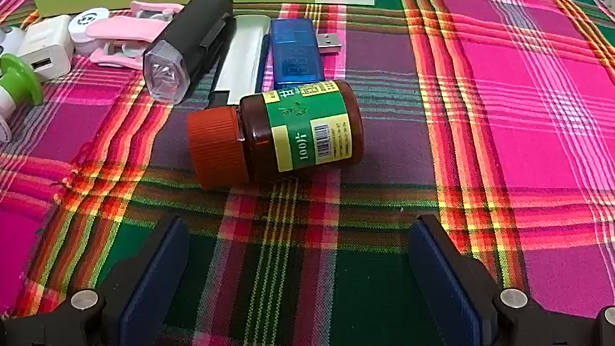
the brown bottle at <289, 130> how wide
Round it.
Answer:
Roughly 3 centimetres.
